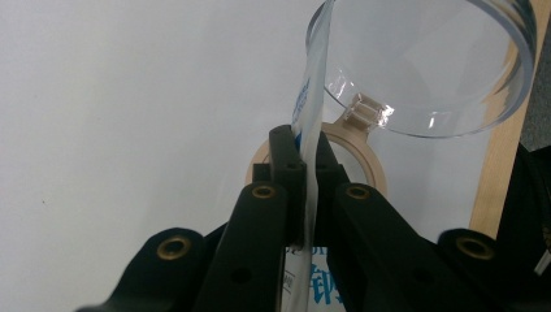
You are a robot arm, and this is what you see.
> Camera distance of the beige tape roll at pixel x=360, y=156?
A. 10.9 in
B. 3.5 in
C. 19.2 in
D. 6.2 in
D
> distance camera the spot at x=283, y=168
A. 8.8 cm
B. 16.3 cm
A
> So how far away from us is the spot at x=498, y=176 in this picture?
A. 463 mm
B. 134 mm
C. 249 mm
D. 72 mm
C
